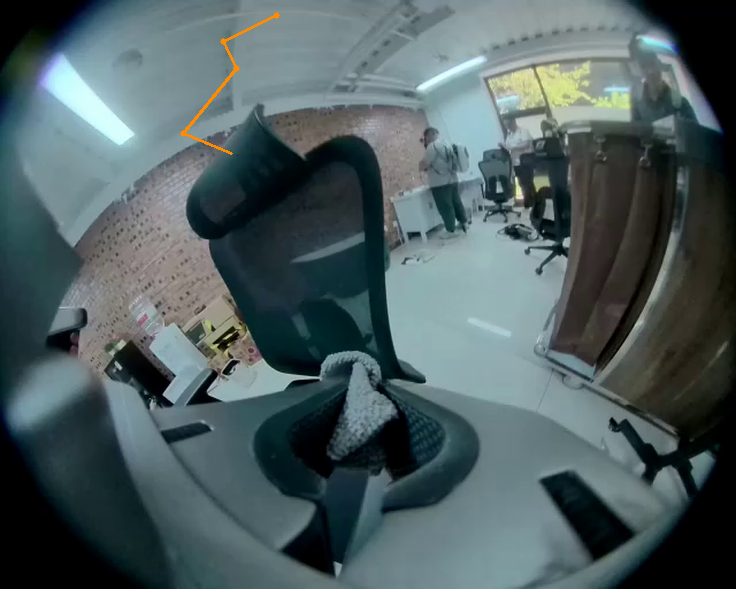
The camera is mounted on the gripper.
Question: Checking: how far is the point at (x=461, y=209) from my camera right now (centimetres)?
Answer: 226

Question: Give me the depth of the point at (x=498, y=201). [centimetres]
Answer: 219

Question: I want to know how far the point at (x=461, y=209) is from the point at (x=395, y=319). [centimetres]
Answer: 206

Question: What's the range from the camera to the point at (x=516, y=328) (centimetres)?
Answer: 86

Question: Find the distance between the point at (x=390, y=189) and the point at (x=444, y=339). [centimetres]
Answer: 241

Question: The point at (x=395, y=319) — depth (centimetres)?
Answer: 137

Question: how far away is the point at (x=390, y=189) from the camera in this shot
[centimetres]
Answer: 248

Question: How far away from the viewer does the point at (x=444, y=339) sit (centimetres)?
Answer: 103

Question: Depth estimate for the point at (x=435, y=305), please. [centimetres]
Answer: 133

